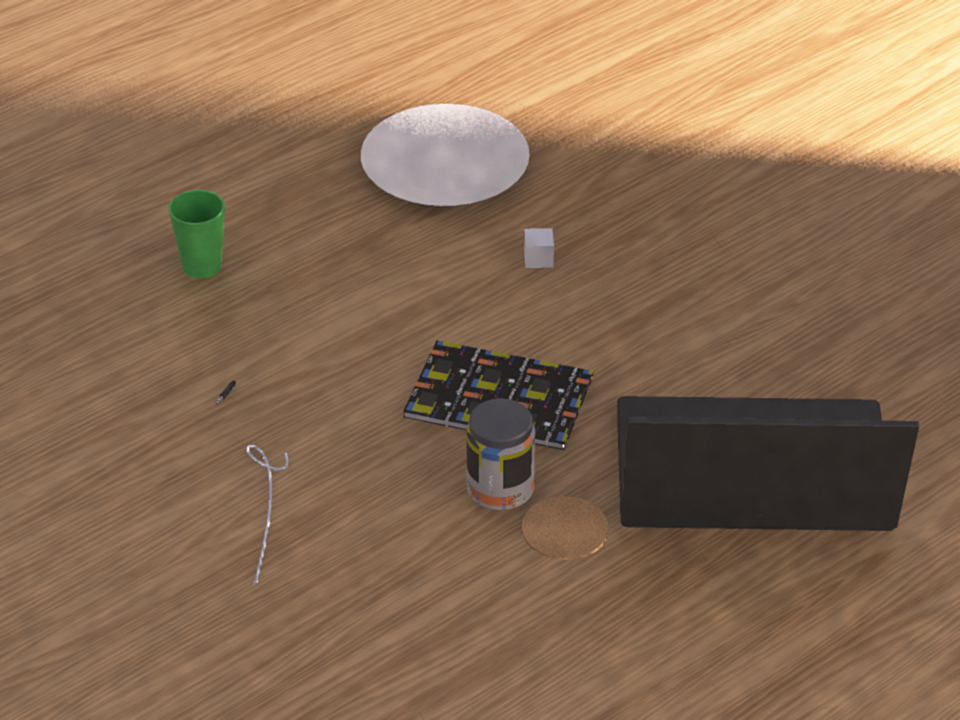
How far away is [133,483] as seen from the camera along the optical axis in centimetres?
302.1

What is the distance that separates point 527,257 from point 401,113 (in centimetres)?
35.2

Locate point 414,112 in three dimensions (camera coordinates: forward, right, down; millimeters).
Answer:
(3541, -90, -338)

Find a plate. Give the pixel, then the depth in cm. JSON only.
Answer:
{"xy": [445, 154], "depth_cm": 349.0}

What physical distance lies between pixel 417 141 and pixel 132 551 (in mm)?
830

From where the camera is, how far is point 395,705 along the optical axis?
2767 mm

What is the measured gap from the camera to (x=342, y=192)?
3.434 meters

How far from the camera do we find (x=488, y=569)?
9.571ft

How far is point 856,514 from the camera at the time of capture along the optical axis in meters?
2.936

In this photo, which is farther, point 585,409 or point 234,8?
point 234,8

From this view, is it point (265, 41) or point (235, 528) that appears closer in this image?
point (235, 528)

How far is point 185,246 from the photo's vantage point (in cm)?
326.3

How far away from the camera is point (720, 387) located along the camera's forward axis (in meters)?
3.146

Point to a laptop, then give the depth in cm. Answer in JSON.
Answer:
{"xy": [761, 463], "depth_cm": 286.2}

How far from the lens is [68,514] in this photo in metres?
2.982

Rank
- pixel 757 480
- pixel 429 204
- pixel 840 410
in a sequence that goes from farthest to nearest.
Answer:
pixel 429 204, pixel 840 410, pixel 757 480

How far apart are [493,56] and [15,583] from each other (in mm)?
1159

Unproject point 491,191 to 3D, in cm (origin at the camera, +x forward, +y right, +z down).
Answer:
(341.1, 1.5, -22.2)

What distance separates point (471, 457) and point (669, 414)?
0.279 m
